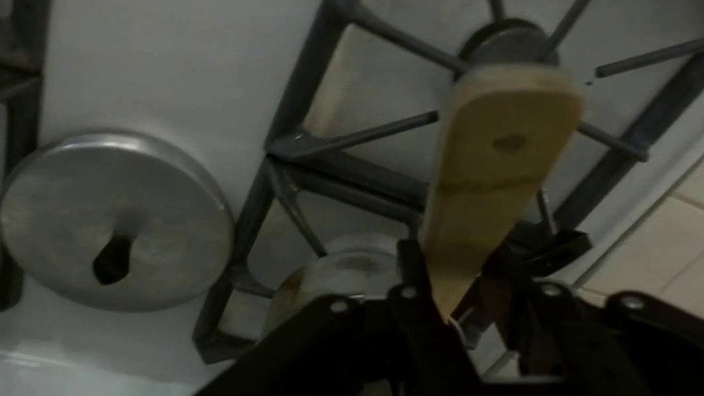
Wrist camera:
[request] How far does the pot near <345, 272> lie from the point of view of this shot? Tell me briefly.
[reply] Roughly 35.4 centimeters.
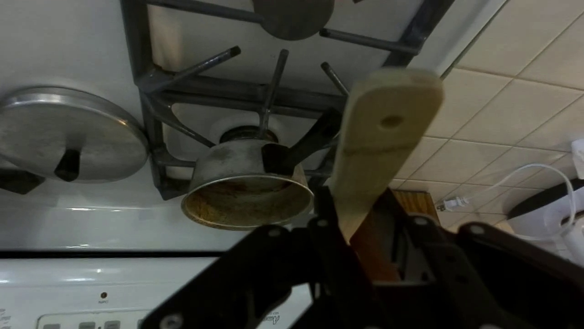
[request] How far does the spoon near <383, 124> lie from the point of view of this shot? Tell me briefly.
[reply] Roughly 10.6 centimeters.
